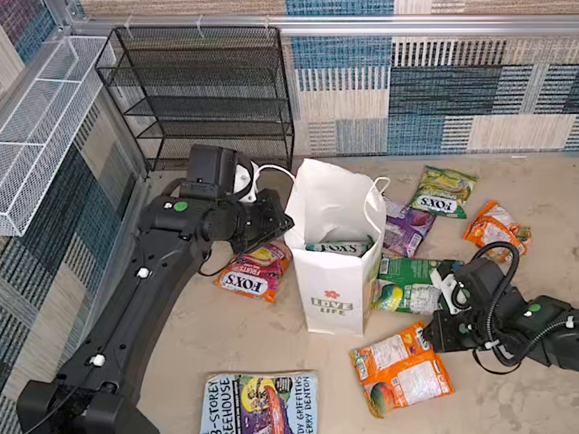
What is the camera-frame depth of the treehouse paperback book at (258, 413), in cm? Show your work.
Edges: (200, 413), (317, 413)
Physical span ≈ 19.7 cm
Apparent span = 317 - 200 = 117 px
Focal length ≈ 480 px
Depth = focal length · physical span / apparent span = 480 · 19.7 / 117 = 80.8 cm
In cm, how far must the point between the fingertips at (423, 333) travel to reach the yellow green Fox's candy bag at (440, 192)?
37.8
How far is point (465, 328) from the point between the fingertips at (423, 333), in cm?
13.7
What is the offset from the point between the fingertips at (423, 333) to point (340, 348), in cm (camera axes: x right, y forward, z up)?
-15.1, 6.2, -4.4
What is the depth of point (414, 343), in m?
0.86
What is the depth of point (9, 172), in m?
0.74
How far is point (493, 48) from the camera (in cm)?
106.1
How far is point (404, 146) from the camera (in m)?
1.26
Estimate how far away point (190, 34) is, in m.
0.95
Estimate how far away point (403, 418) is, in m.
0.83
